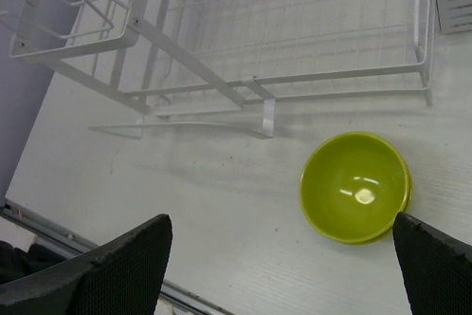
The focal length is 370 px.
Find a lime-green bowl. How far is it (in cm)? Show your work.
Position in the image: (355, 181)
Endpoints: (321, 232), (386, 142)
Size in pixels = sqrt((386 - 321)^2 + (232 - 142)^2) = 111 px
Real size ≈ 11.0 cm
Distance from the camera = focal length * real size / size in pixels = 370 * 11.0 / 111 = 36.7 cm
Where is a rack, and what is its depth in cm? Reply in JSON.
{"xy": [199, 25], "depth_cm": 60.2}
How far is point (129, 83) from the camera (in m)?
0.639
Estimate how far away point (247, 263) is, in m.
0.466
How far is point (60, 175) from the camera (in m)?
0.661
